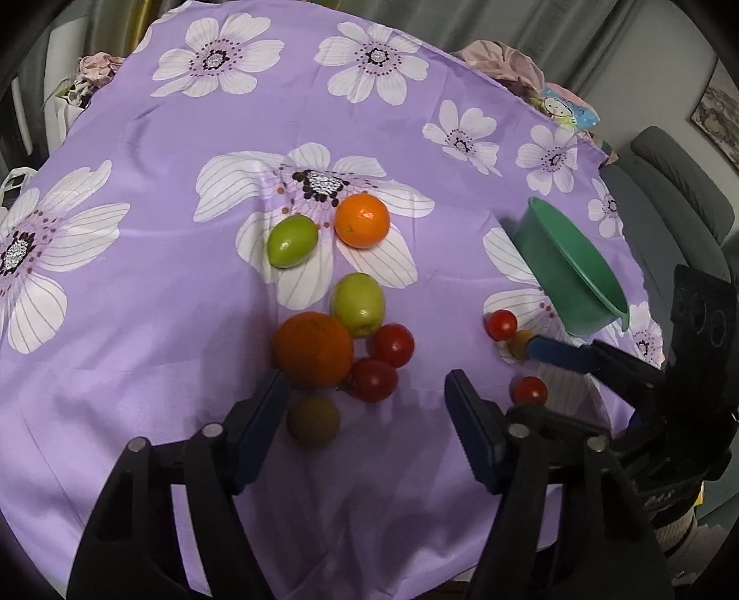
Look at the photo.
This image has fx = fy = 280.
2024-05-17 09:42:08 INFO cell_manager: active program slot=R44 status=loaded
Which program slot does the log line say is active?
The active program slot is R44.
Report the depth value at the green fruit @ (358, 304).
16.5 cm.
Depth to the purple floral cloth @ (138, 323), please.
12.8 cm.
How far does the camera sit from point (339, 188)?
24.0 cm.
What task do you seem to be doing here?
Picking up or sorting fruit
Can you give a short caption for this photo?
Assorted round fruits lie on a flowered cloth in front of dark gripper jaws.
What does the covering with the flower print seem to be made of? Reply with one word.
Fabric
